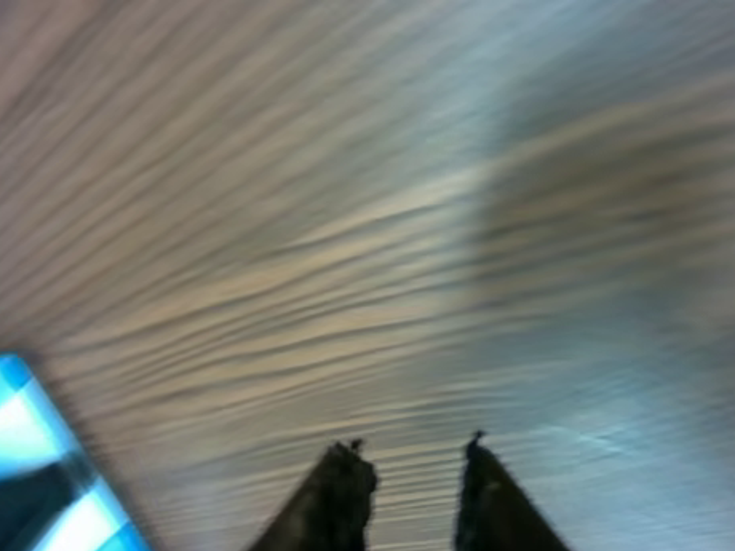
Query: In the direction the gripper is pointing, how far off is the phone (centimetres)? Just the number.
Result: 8.9
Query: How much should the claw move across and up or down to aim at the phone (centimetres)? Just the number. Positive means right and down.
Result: -17.5, +11.1
